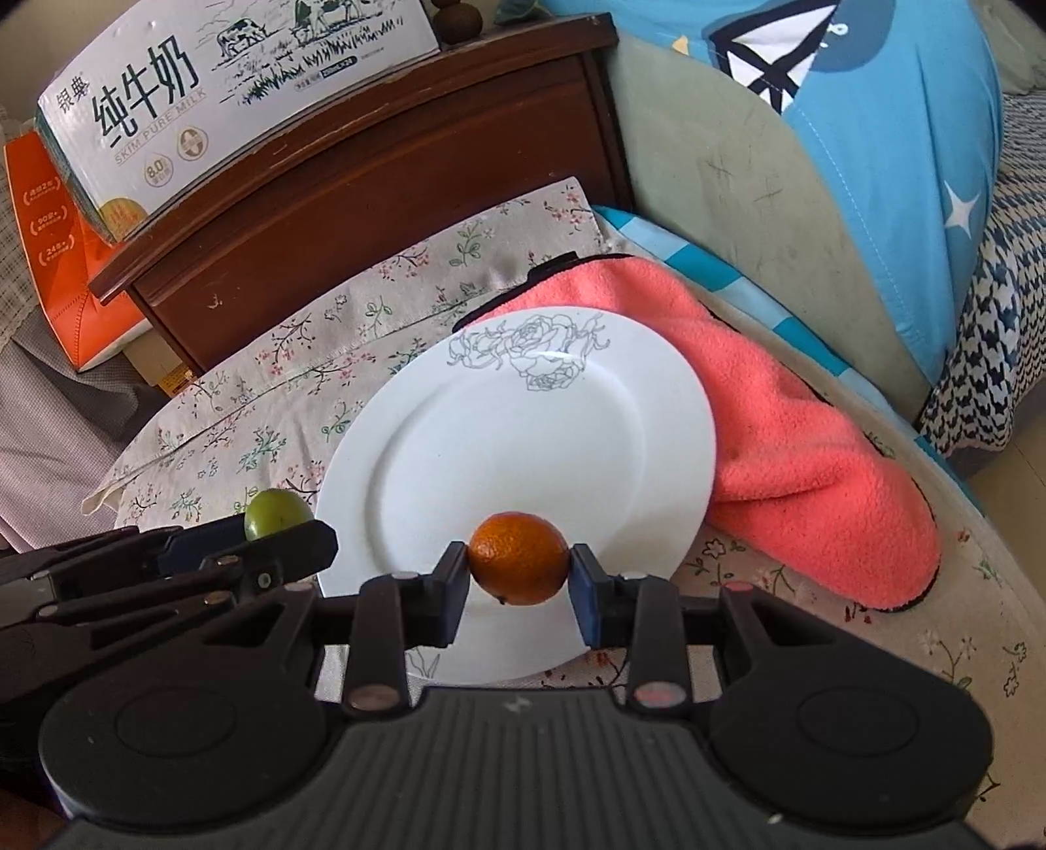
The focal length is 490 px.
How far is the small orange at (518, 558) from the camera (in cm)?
14.2
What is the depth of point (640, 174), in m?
0.38
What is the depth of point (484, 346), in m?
0.28
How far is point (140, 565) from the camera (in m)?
0.14
